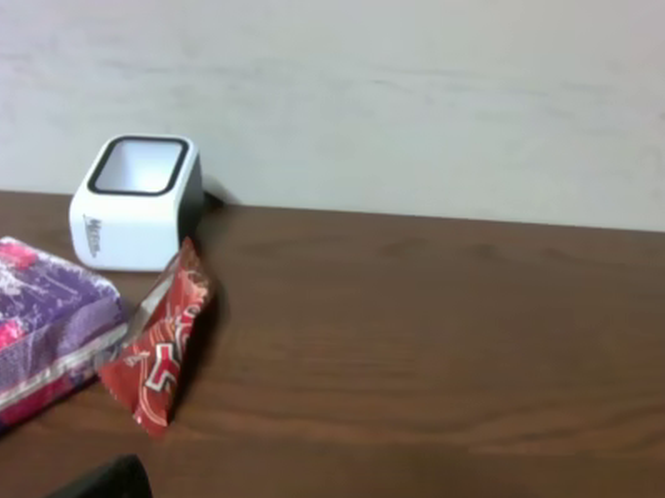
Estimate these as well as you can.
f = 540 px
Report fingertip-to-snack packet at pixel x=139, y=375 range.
273mm.

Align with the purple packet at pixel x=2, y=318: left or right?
Left.

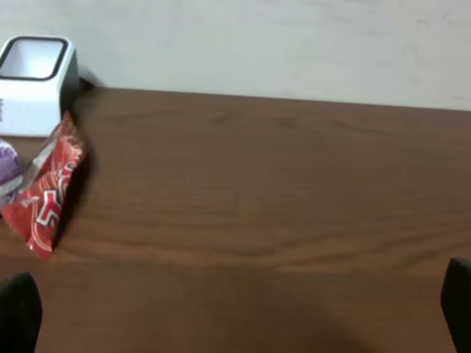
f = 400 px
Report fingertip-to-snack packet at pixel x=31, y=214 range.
273mm.

